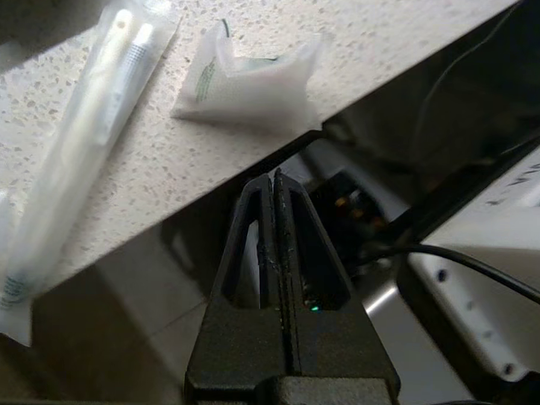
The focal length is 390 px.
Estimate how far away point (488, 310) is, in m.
0.31
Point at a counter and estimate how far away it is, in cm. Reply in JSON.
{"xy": [192, 148], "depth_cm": 24.8}
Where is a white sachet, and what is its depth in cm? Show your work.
Location: (249, 94)
Edge pixels: (190, 68), (307, 85)
Apparent size = √((307 - 190)² + (85 - 68)²) = 118 px
True size ≈ 7.5 cm
Distance = focal length × true size / apparent size = 390 × 7.5 / 118 = 24.8 cm
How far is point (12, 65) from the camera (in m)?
0.22
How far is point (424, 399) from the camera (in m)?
0.30
